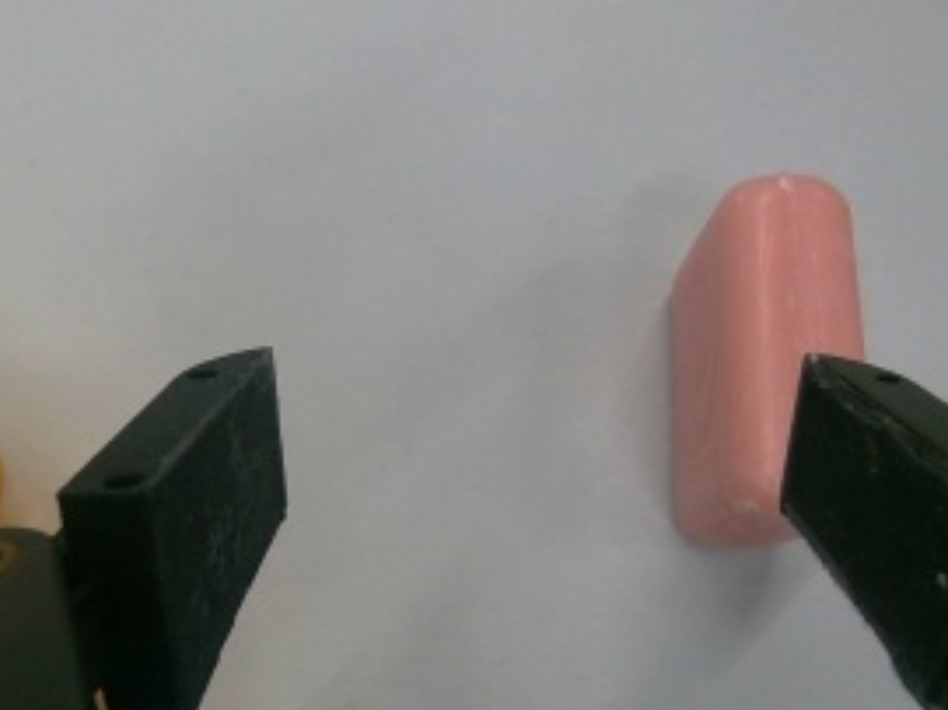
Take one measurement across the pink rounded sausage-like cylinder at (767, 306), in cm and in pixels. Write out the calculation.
True size ≈ 8.0 cm
Edge pixels: (767, 176), (767, 543)
Apparent size = 543 − 176 = 367 px
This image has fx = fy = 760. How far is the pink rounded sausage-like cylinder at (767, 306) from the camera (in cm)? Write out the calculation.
Depth = focal length × true size / apparent size = 760 × 8.0 / 367 = 16.6 cm
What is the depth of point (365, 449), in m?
0.202
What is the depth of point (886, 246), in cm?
22.4
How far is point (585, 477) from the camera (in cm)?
20.1
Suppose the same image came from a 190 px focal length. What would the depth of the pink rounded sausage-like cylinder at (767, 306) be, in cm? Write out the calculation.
Depth = focal length × true size / apparent size = 190 × 8.0 / 367 = 4.1 cm
